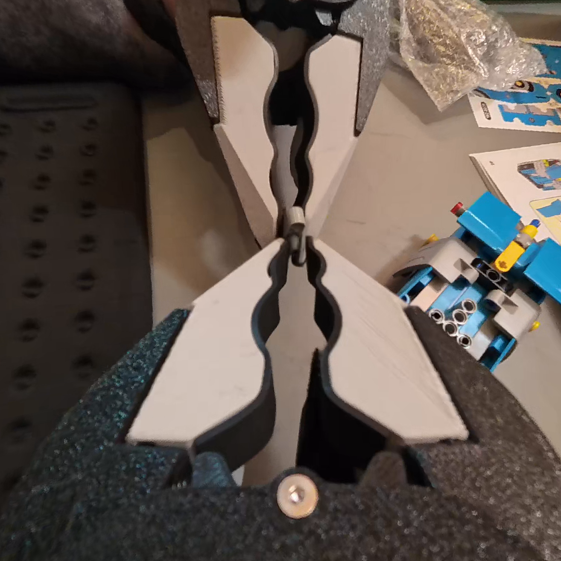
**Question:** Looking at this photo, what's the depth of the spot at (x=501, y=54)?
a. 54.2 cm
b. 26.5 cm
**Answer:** b

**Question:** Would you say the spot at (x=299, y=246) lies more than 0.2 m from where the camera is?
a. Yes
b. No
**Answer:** b

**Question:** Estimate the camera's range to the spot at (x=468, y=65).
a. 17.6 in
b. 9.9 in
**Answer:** b

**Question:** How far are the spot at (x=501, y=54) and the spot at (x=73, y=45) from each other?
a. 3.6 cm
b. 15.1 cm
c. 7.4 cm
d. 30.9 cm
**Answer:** d

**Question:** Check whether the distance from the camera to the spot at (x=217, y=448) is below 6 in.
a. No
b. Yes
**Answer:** b

